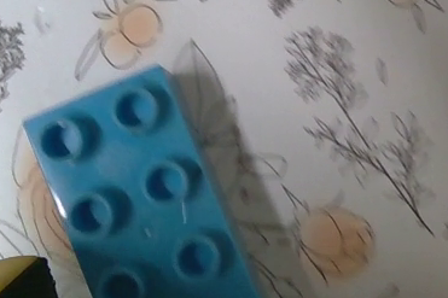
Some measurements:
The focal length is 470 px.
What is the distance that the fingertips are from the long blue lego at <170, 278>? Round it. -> Around 2 cm.
